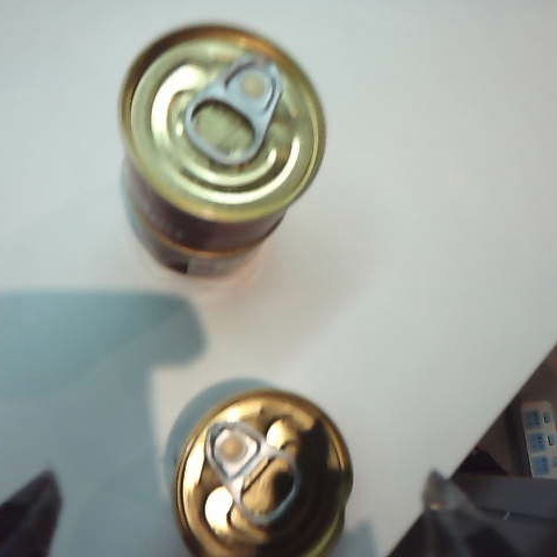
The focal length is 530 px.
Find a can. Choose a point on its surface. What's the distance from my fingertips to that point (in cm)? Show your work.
Where the fingertips would meet: at (240, 491), depth ≈ 9.5 cm
Can: at (221, 113), depth ≈ 13.5 cm
Ahead = object depth - fingertip depth = 13.5 - 9.5 = 4.0 cm
Right of the fingertips ≈ -0.9 cm
Down from the fingertips ≈ -8.1 cm
Total distance = √(ahead² + right² + down²) = √(4.0² + (-0.9)² + (-8.1)²) = 9.1 cm
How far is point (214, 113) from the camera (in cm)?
13.4
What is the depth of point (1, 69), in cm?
19.4
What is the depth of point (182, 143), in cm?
13.1
